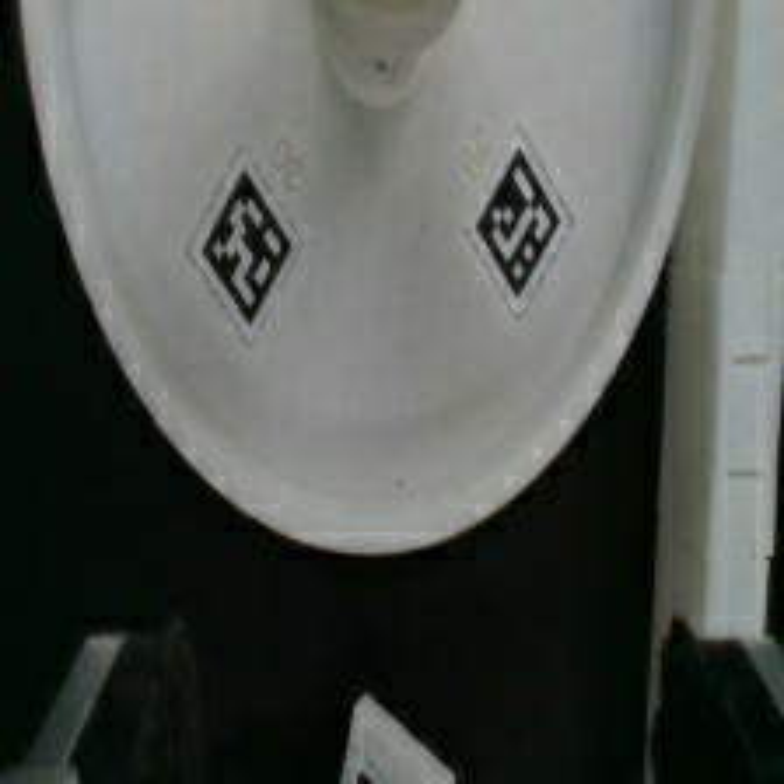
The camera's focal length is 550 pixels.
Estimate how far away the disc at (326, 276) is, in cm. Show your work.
True span ≈ 17.4 cm
Endpoints: (82, 276), (656, 276)
Apparent span = 656 - 82 = 574 px
Depth = focal length · true span / apparent span = 550 · 17.4 / 574 = 16.7 cm
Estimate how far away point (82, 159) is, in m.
0.166
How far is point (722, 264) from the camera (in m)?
0.166
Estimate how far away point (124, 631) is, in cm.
19.0
